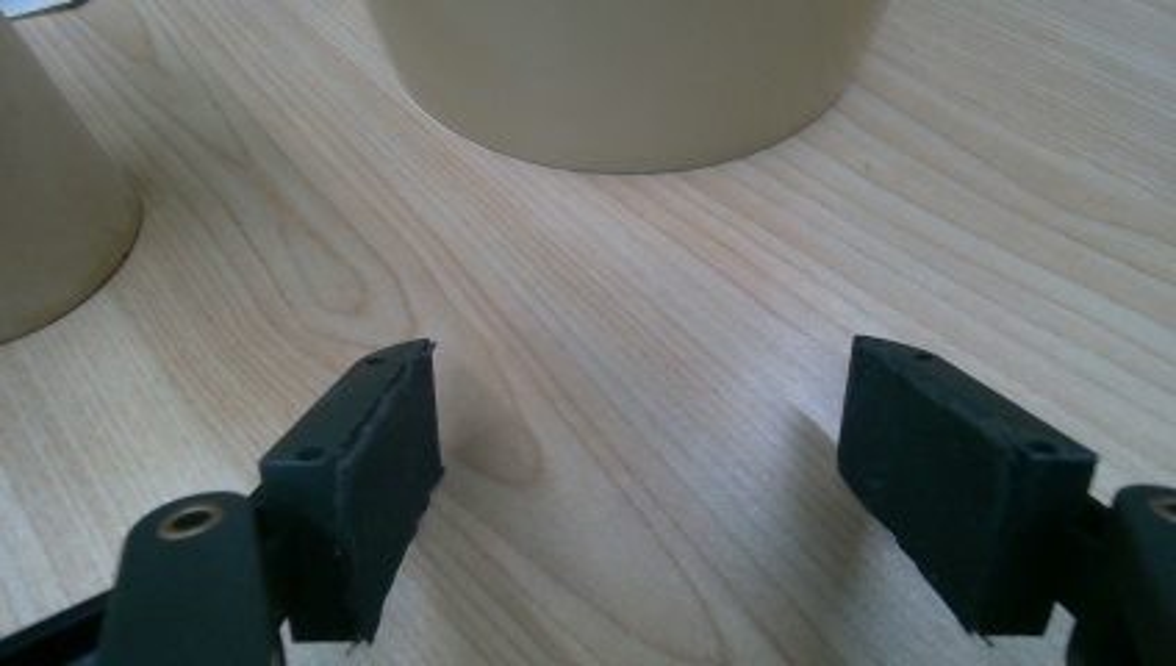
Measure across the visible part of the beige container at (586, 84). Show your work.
Physical size ~ 10.6 cm
Opposite edges: (406, 86), (847, 86)
Apparent size = 847 - 406 = 441 px
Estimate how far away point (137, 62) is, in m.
0.160
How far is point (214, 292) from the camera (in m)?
0.122
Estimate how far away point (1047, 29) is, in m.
0.164
